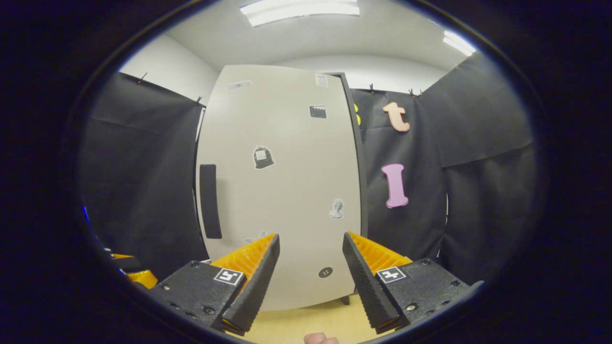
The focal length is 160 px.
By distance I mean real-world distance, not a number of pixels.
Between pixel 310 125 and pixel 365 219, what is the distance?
11.77 inches

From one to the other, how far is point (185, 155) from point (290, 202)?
106.3cm

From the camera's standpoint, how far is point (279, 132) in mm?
321

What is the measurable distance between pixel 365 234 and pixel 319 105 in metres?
0.406

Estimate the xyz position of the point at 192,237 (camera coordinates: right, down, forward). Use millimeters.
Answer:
(-846, 522, 805)

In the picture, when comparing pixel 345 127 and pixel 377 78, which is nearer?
pixel 345 127

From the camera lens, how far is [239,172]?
0.284 m

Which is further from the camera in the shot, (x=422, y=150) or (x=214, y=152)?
(x=422, y=150)

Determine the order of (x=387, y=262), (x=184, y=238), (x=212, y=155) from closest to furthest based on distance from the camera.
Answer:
(x=387, y=262), (x=212, y=155), (x=184, y=238)

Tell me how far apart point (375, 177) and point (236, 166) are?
2.734ft

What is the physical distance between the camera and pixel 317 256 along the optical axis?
1.051 ft

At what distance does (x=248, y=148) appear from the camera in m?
0.294

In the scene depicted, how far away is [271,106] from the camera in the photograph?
1.046ft

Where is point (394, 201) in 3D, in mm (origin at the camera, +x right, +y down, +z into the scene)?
(549, 190, 841)

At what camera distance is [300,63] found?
120.0cm

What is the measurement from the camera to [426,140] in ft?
2.779

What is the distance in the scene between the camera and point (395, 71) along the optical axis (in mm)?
978

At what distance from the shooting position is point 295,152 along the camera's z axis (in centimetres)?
32.8

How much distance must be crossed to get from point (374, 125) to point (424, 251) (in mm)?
1129

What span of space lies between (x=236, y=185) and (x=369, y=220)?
2.762 ft

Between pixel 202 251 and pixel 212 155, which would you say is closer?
pixel 212 155

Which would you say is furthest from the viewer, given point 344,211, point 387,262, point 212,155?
point 344,211

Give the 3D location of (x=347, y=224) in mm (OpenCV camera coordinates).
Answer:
(100, 139, 354)
